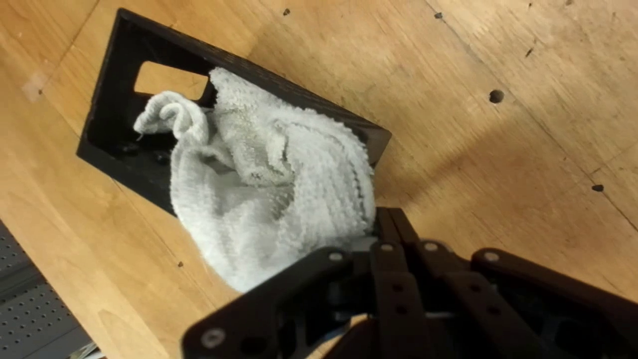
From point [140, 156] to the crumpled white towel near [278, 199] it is 3.6in.
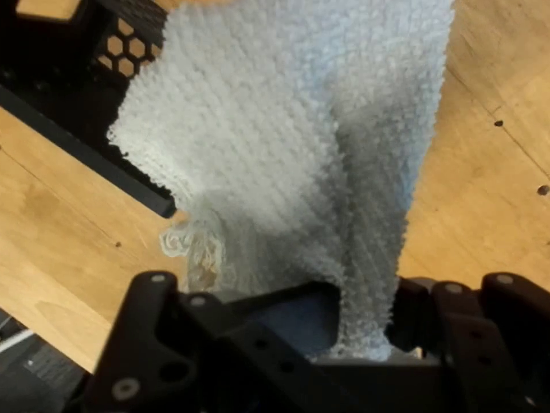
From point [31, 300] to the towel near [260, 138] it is 15.7in.
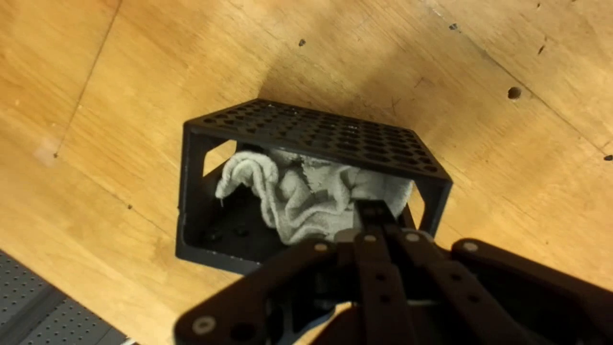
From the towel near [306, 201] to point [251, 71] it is 5.3in.
